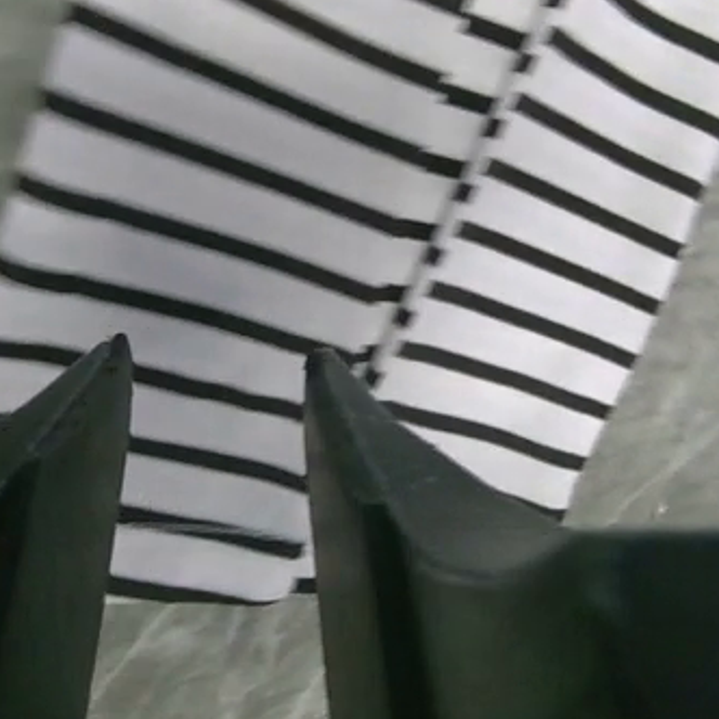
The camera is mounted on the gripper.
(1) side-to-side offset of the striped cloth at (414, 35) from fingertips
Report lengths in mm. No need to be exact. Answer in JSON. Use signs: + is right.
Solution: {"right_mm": 46}
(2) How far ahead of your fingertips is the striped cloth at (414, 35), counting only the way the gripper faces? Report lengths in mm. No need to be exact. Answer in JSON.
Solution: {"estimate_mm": 101}
